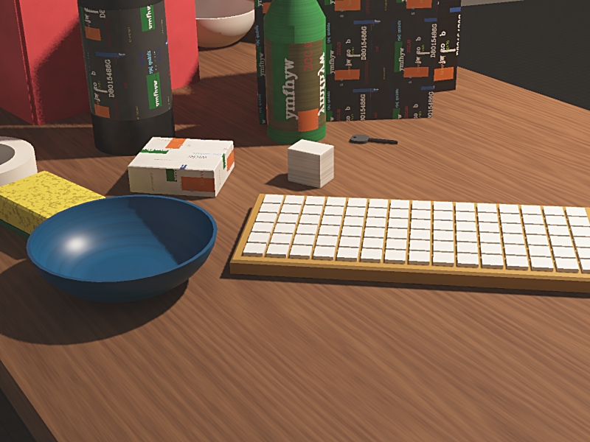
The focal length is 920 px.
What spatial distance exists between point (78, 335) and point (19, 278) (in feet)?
0.35

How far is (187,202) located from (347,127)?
1.043 feet

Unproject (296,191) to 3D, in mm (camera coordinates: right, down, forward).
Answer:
(1, -28, 888)

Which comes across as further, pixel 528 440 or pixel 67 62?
pixel 67 62

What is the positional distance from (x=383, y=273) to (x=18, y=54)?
541 mm

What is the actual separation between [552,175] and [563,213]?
0.377 feet

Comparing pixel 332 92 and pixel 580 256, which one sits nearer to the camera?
pixel 580 256

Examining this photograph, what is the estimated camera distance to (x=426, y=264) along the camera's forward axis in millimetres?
727

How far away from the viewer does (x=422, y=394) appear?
60.2 centimetres

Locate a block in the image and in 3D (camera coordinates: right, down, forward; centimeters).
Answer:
[310,163], at (1.5, -5.5, 88.8)

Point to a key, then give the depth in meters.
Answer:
(367, 139), 0.997 meters

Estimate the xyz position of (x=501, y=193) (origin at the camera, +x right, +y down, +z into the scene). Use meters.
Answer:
(0.196, -0.026, 0.877)

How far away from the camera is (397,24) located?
1.01m

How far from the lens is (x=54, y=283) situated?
683 millimetres

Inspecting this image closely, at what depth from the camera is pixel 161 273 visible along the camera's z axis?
2.199ft

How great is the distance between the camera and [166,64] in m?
0.97

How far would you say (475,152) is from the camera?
96.9 centimetres

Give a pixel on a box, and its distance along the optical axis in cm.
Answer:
(181, 167), 87.4 cm

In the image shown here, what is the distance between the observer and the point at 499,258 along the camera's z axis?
0.73m

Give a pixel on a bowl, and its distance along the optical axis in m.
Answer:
(122, 247), 0.780 m

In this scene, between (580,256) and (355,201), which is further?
(355,201)
